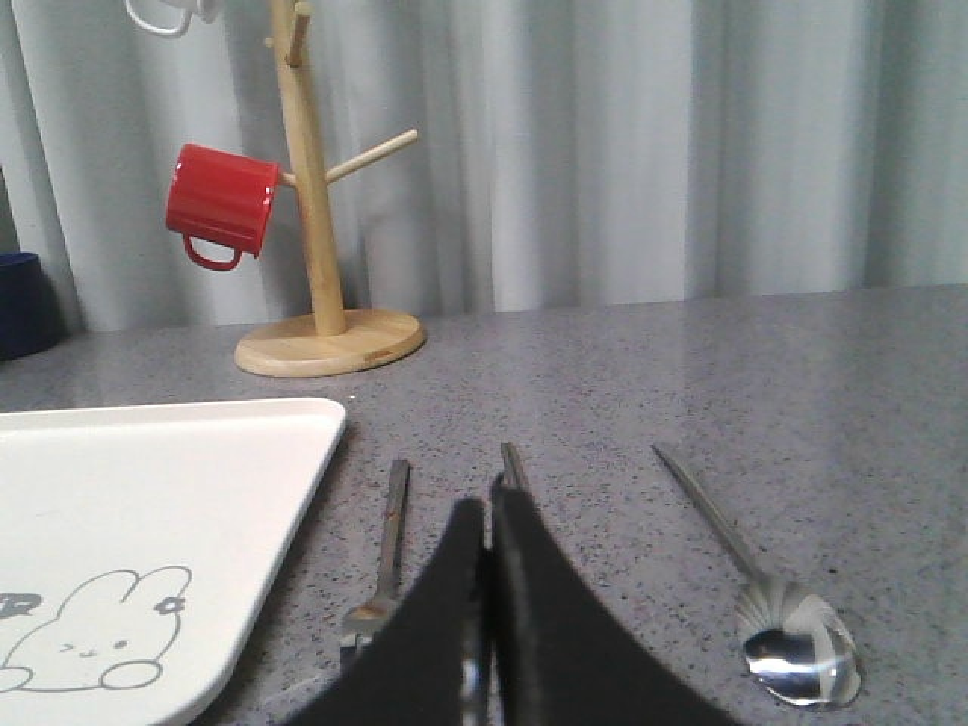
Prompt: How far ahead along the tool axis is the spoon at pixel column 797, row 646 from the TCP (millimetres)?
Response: Still 96 millimetres.

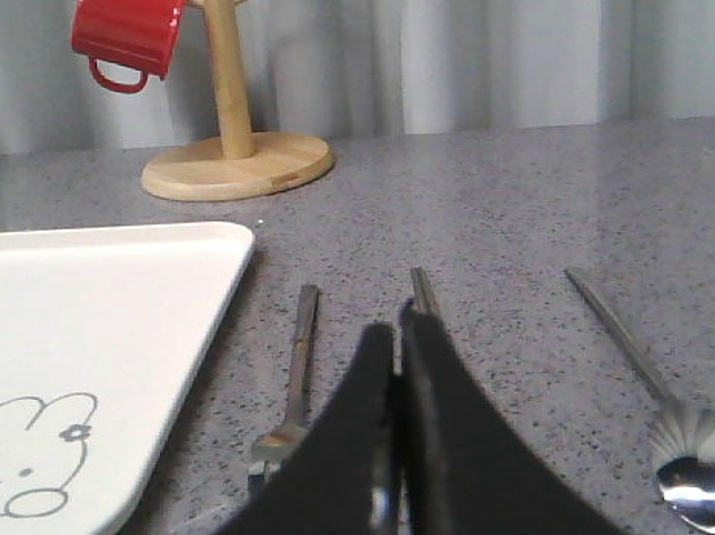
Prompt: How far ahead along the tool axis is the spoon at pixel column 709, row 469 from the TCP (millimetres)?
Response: Still 99 millimetres.

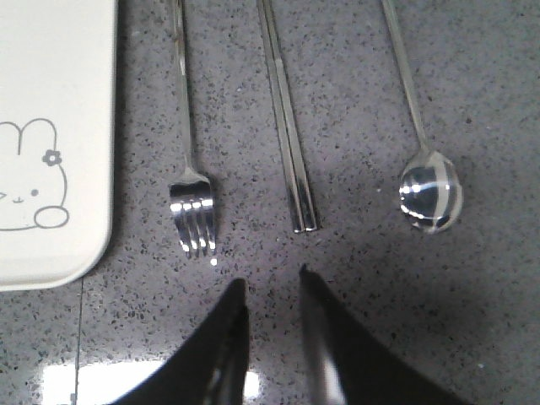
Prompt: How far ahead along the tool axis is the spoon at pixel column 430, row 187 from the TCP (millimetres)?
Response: Still 132 millimetres.

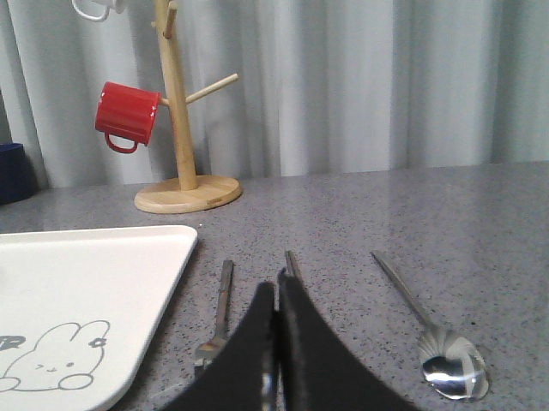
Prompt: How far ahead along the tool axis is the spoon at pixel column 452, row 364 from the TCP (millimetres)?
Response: Still 98 millimetres.

